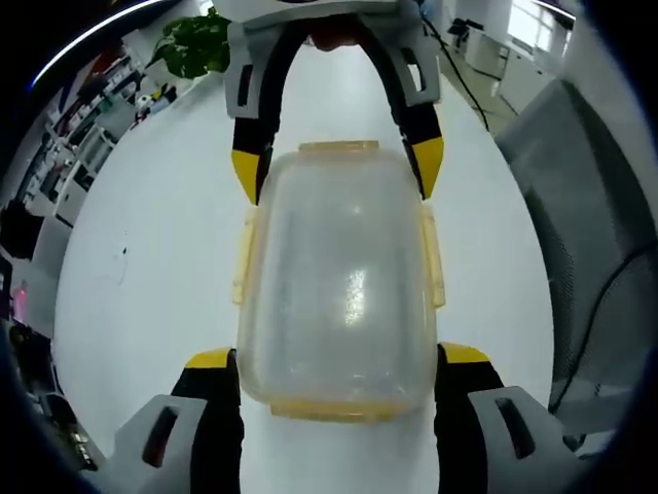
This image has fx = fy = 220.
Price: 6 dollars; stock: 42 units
> Please determine whether point [514, 220] is closer to the camera than point [186, 128].
yep
> At what distance from the camera does the spot @ [154, 237] appear in inches? Round it.
9 in
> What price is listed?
6 dollars
> How far does point [221, 169] lie from the point of view of this shot in inches? Round it.
10 in
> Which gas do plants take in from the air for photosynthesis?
Carbon dioxide
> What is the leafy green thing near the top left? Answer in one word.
Plant
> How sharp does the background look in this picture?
Rather soft and blurry
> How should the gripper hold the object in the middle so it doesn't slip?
Grip it evenly on both sides and keep it level while lifting.
> Which is nearer to us in this shot, point [453, 305] or point [427, 145]?
point [427, 145]
